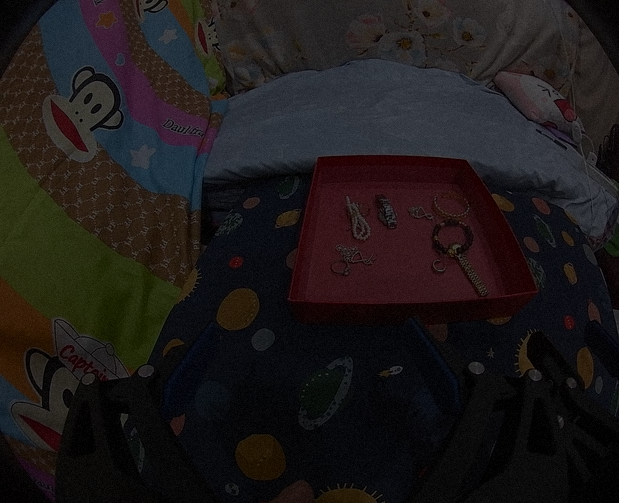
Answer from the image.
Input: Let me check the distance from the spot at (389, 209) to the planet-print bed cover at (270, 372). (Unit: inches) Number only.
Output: 9.3
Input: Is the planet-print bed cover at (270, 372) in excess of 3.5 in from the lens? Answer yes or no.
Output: yes
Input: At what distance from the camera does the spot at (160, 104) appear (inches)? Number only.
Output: 16.4
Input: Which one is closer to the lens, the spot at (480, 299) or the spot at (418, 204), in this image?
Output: spot at (480, 299)
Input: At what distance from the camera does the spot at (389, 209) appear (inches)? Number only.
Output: 11.5
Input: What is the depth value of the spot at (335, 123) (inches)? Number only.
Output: 17.5
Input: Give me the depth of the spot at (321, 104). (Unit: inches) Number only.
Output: 21.4
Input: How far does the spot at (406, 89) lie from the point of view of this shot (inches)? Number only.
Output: 24.0
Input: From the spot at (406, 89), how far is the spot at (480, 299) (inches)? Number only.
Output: 29.8
